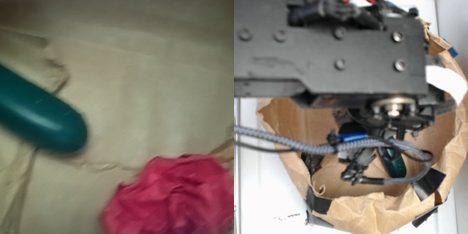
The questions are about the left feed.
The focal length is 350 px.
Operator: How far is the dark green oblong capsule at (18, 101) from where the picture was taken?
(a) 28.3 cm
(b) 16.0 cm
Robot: b
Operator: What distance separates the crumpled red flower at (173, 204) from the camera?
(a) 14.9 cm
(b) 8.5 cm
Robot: a
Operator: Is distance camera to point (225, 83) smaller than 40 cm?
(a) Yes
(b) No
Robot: a
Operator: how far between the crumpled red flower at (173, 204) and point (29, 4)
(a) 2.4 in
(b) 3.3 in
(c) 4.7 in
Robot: c
